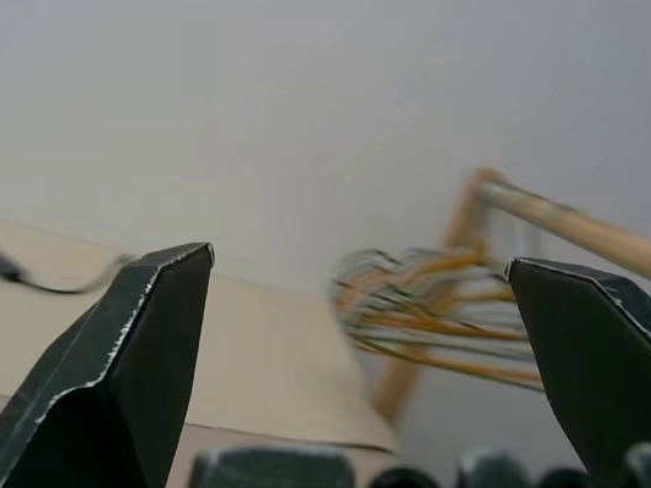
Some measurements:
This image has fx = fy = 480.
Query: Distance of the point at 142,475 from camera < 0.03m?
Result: no
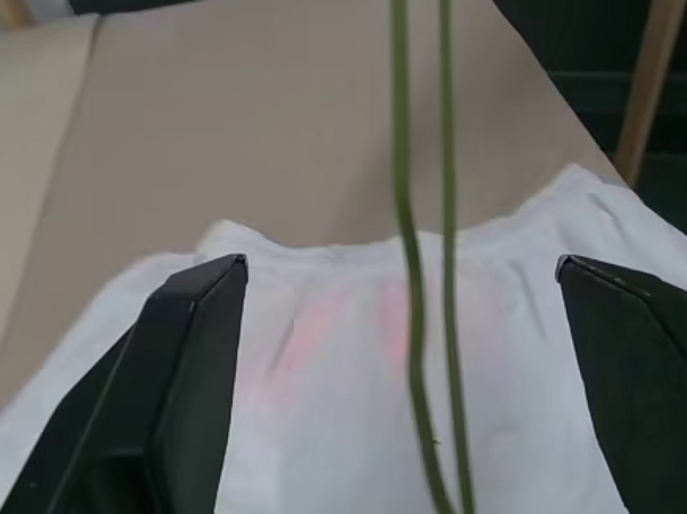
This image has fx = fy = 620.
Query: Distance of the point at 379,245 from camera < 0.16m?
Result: no
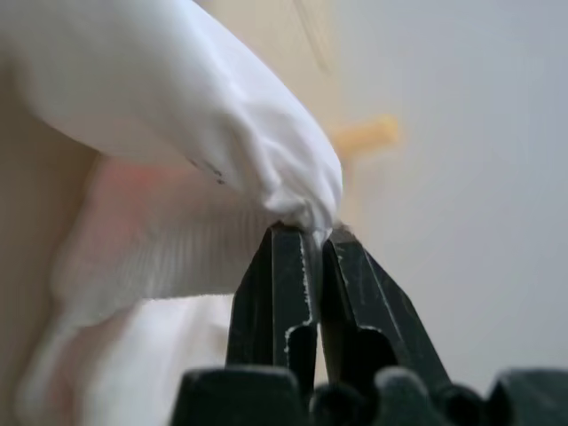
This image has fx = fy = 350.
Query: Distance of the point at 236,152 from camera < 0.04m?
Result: no
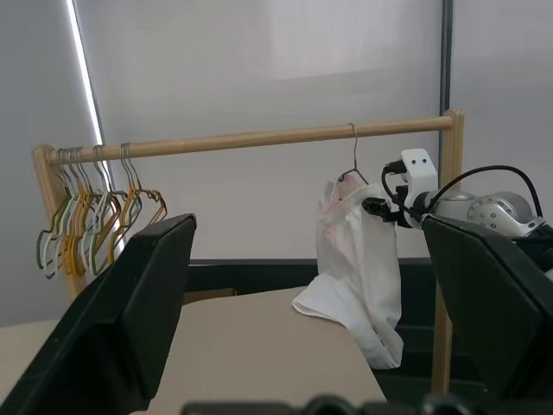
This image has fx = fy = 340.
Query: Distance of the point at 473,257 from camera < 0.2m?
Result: yes
